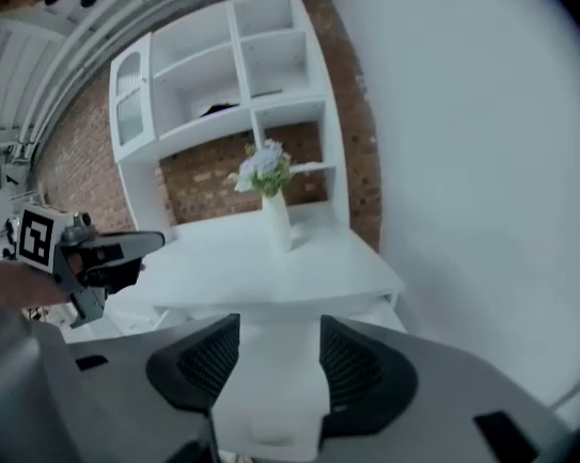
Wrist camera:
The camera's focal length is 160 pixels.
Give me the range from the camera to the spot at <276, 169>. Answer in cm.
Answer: 36.9 centimeters.
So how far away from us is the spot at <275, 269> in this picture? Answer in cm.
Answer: 40.5 centimeters.
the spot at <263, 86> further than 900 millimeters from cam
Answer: No.
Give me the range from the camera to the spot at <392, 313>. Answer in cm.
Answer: 27.4 centimeters.
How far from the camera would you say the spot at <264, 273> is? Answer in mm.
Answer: 390 millimeters.
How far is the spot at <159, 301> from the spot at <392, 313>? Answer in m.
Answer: 0.530 meters.
